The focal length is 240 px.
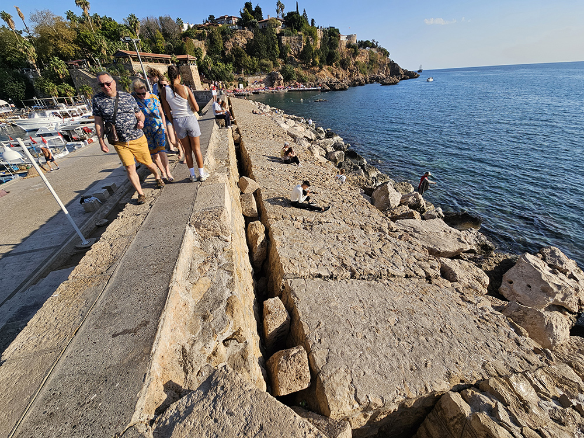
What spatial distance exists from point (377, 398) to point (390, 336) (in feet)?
2.96

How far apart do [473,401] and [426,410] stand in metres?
0.53

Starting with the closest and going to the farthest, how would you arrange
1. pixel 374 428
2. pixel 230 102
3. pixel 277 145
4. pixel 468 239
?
1. pixel 374 428
2. pixel 468 239
3. pixel 277 145
4. pixel 230 102

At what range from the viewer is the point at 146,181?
4461 mm

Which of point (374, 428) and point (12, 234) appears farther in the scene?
point (12, 234)

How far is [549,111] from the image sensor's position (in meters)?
28.4

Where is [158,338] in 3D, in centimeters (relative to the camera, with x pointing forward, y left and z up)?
(185, 101, -90)

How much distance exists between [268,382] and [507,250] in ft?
32.0

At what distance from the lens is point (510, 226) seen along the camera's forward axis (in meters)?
9.75

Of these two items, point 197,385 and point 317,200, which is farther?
point 317,200

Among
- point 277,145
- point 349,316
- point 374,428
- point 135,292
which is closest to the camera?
point 135,292

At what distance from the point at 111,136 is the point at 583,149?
86.0 ft

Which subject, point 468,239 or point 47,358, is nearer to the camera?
point 47,358

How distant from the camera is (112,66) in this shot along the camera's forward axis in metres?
38.0

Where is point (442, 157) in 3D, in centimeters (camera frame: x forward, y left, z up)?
(1648, -1016, 413)

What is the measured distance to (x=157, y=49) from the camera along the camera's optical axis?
176 feet

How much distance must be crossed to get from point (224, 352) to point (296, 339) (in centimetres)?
121

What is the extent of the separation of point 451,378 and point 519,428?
2.18 ft

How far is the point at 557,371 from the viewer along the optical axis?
3.26 meters

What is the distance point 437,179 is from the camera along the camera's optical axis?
1373 centimetres

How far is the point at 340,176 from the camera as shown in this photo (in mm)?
9000

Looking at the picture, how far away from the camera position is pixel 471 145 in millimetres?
18469

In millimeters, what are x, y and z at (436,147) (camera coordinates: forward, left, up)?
(18578, -11011, 5450)
